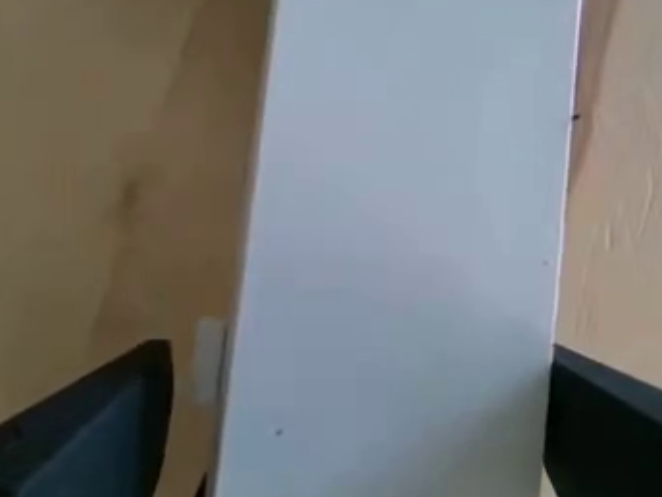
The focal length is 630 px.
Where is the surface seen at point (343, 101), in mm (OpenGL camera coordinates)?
(2, 20, -88)

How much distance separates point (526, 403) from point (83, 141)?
107 mm

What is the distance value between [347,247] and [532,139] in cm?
3.1

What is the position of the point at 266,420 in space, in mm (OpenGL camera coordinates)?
(-9, -23, -82)

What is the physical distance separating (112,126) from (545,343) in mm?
103

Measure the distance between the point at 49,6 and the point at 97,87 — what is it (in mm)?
22

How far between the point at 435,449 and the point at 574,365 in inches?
1.02

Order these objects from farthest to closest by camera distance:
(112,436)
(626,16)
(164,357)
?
(626,16), (164,357), (112,436)

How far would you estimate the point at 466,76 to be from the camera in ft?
0.299

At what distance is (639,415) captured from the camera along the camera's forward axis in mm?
78

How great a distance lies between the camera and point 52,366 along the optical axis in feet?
0.435

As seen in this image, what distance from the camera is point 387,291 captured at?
0.281 ft

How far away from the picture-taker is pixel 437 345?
0.086 meters

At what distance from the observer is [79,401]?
75 mm

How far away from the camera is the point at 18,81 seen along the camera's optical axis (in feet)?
0.451

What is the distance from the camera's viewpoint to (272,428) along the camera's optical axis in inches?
3.21

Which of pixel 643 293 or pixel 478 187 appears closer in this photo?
pixel 478 187

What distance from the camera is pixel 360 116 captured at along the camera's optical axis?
0.088 metres

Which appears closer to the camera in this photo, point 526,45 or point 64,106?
point 526,45

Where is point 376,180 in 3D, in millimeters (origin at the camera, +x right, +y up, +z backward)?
(6, 9, -87)

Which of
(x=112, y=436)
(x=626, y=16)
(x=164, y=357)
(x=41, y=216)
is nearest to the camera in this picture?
(x=112, y=436)

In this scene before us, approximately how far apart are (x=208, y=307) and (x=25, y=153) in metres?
0.053

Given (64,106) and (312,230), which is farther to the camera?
(64,106)
